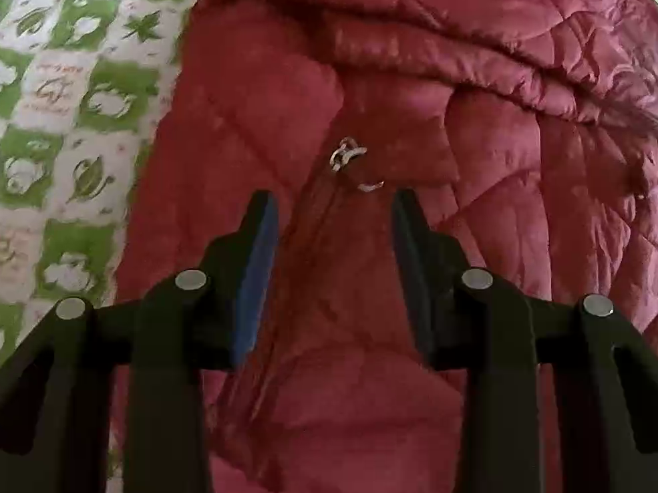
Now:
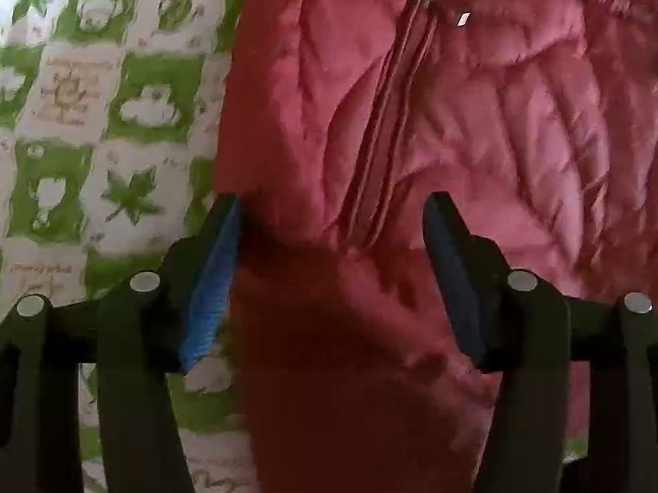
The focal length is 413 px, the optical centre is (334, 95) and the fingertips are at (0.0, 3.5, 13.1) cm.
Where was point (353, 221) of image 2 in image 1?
[230, 403]
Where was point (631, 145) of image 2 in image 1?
[585, 281]
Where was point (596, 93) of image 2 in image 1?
[546, 230]
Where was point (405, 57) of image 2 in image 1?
[300, 238]
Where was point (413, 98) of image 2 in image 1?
[304, 284]
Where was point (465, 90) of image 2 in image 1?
[370, 266]
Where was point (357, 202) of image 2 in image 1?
[234, 388]
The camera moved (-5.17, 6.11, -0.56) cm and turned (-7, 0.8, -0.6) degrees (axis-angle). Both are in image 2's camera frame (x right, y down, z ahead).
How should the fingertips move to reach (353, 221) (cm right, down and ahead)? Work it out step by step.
Same point in image 1: (230, 403)
Lens distortion: too large to triangulate
Depth ≈ 14.4 cm
Right of the camera = (x − centre x) × depth ÷ focal length = (353 − 334) × 14.4 ÷ 413 = 0.7 cm
Down from the camera = (y − centre y) × depth ÷ focal length = (221 − 95) × 14.4 ÷ 413 = 4.4 cm
From the fingertips = (right, down, depth) − fingertips = (0.7, 4.4, 14.4) − (0.0, 3.5, 13.1) = (0.7, 0.9, 1.3) cm
Between the fingers? maybe
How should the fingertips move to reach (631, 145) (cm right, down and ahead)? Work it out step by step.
Same point in image 1: (585, 281)
Lens distortion: too large to triangulate
Depth ≈ 23.8 cm
Right of the camera ≈ 21.2 cm
Down from the camera ≈ 3.6 cm
From the fingertips = (right, down, depth) − fingertips = (21.2, 3.6, 23.8) − (0.0, 3.5, 13.1) = (21.2, 0.1, 10.7) cm
Between the fingers? no
